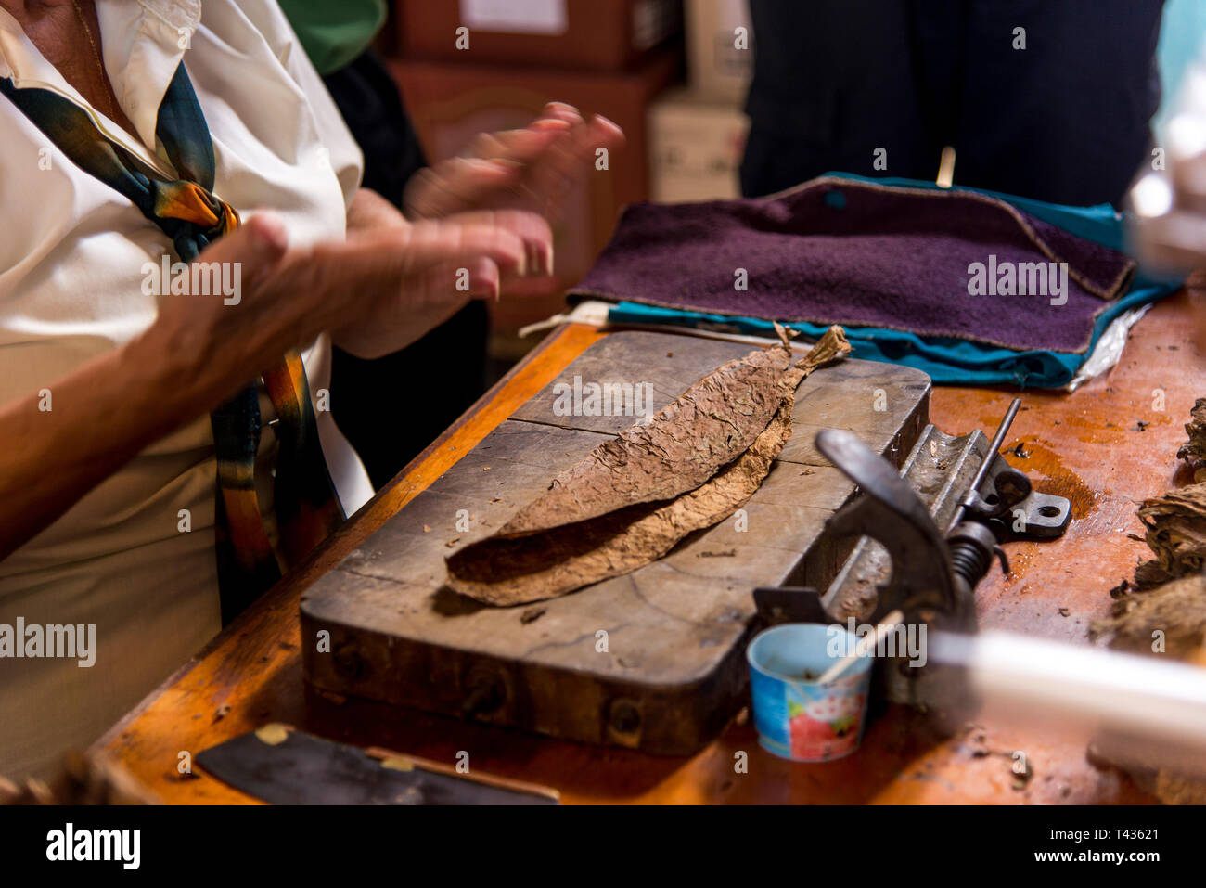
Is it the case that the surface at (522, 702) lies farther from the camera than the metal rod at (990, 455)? no
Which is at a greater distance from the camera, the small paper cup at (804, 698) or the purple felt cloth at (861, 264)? My answer is the purple felt cloth.
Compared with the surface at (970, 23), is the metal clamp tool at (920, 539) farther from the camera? no
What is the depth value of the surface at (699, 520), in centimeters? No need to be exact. Around 100 centimeters.
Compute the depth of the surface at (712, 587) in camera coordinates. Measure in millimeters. Close to 948 millimeters.
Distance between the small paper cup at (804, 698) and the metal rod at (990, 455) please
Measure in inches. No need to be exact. 10 inches
